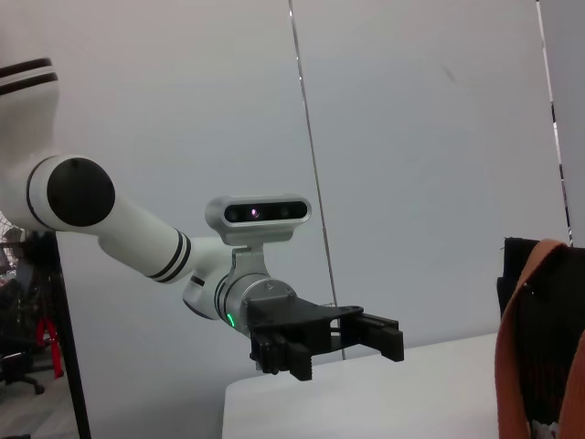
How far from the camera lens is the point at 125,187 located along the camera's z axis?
0.885 m

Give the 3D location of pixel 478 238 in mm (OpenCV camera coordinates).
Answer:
(305, 30, 943)

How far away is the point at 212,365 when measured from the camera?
918mm

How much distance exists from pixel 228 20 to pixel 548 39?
0.524 metres

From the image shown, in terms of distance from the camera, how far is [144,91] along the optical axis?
2.891ft

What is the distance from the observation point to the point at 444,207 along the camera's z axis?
0.935 m

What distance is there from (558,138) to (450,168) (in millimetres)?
191

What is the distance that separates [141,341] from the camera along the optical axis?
90.5 centimetres

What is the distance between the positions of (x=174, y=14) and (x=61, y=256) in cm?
42.2

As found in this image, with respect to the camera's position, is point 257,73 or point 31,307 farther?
point 31,307

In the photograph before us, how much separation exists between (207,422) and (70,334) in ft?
0.864

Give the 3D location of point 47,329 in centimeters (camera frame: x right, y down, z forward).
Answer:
(-128.4, 55.6, 285.2)

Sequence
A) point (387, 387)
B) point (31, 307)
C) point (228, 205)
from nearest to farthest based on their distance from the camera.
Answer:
point (228, 205), point (387, 387), point (31, 307)

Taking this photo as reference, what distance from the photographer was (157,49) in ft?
2.885

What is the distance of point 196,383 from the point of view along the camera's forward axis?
3.008ft

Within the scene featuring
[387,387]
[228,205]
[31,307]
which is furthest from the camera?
[31,307]

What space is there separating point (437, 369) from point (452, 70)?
48.6cm

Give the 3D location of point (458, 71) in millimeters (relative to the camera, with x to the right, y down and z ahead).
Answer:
(265, -248, 925)

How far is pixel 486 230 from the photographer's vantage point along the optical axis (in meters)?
0.944

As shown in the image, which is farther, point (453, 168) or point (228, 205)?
point (453, 168)

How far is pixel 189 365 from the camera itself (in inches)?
36.00

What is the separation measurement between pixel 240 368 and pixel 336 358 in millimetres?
167
